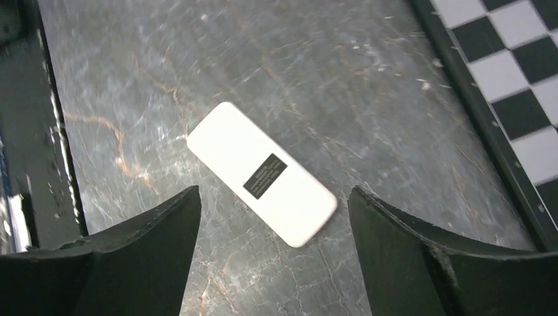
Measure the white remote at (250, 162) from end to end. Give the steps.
Actual size ≈ 13.4 cm
Opposite edges: (204, 118), (320, 228)
Size in pixels = √((320 − 204)² + (228 − 118)²) = 160 px
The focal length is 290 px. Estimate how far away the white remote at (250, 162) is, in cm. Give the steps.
Depth = focal length × actual size ÷ size in pixels = 290 × 13.4 ÷ 160 = 24.3 cm
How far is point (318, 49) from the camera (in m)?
0.267
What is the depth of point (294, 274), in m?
0.236
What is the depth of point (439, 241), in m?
0.076
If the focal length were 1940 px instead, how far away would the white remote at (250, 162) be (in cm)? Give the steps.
Depth = focal length × actual size ÷ size in pixels = 1940 × 13.4 ÷ 160 = 162.5 cm
